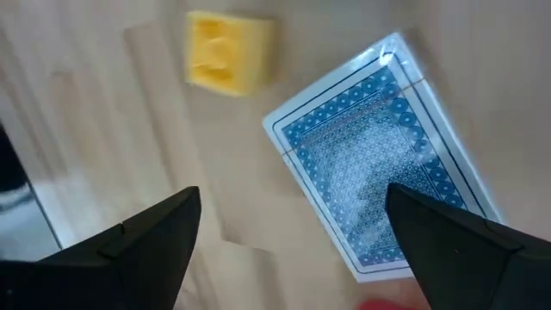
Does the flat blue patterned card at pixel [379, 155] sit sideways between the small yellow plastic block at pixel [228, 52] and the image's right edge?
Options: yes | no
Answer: yes
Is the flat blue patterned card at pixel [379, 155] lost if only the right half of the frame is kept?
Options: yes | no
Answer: no
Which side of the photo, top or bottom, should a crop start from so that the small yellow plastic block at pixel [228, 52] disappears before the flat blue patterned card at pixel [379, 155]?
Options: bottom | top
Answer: top
